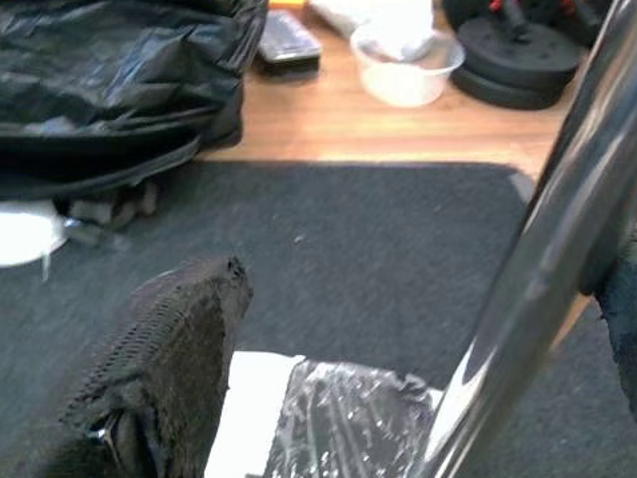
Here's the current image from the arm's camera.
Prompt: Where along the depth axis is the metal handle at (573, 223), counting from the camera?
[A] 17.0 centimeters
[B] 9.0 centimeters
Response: B

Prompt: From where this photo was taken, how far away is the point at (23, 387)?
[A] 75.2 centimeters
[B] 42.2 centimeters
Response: B

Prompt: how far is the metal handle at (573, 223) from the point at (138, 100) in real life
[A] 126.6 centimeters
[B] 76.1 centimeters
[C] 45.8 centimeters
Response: C

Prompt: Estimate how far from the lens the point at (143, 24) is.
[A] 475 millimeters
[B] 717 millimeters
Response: A

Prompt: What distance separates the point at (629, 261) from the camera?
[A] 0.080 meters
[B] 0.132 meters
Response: A

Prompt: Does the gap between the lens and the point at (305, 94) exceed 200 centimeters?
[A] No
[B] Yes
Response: A

